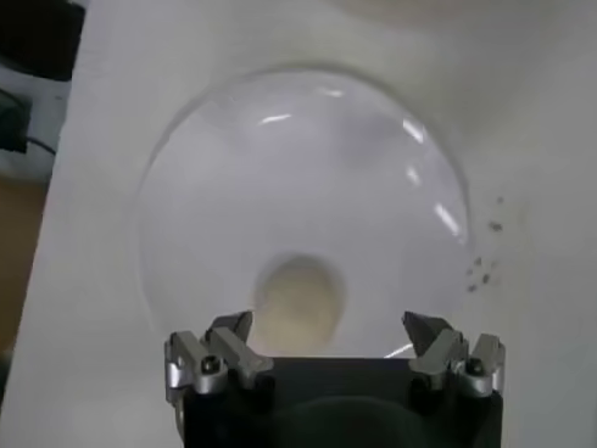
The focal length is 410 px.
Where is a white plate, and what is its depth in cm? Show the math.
Location: (299, 168)
Endpoints: (138, 209), (465, 216)
Size in the image = √((465 − 138)² + (216 − 209)²) = 327 px
Actual size ≈ 31.1 cm
Distance from the camera = focal length × actual size ÷ size in the image = 410 × 31.1 ÷ 327 = 39.0 cm
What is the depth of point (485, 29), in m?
0.414
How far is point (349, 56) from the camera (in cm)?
39.8
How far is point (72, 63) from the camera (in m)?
0.852
